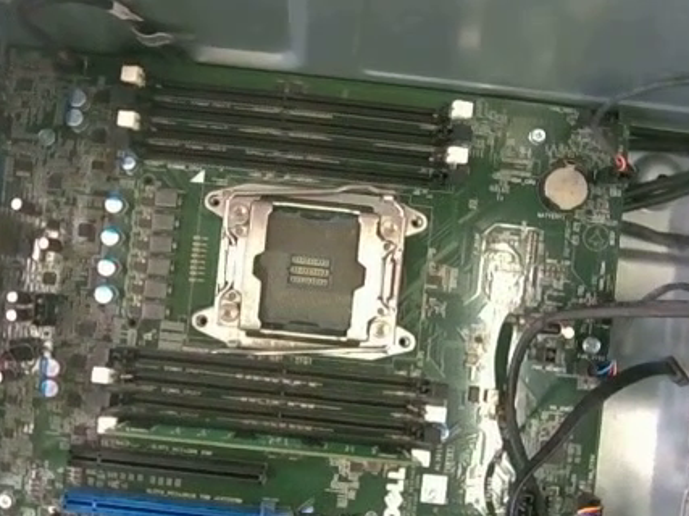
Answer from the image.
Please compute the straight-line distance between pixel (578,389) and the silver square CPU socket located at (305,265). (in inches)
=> That's roughly 5.5 in.
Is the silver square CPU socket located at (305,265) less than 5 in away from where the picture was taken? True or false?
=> false
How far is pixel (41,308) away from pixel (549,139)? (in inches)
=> Estimated: 9.8 in.
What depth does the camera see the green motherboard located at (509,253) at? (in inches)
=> The camera is 11.9 in from the green motherboard located at (509,253).
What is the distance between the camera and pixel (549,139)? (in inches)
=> I'd estimate 12.2 in.
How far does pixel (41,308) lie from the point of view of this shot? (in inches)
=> 11.0 in.
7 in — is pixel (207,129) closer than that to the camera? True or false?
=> false
